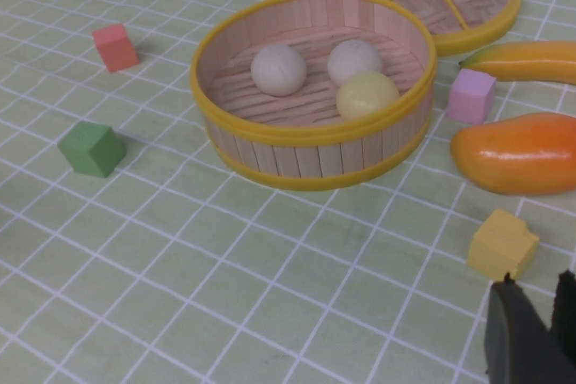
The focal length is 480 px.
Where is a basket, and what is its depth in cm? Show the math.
Location: (314, 154)
Edges: (192, 95), (432, 95)
Size in the image = 432 - 192 = 240 px
Real size ≈ 20.7 cm
Distance = focal length * real size / size in the image = 480 * 20.7 / 240 = 41.4 cm
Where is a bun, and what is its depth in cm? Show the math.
Location: (279, 69)
Edges: (250, 73), (306, 66)
Size in the image = sqrt((306 - 250)^2 + (73 - 66)^2) = 56 px
Real size ≈ 5.3 cm
Distance = focal length * real size / size in the image = 480 * 5.3 / 56 = 45.4 cm
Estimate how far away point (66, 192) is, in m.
0.44
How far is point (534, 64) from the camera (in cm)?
47.9
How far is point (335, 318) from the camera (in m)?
0.34
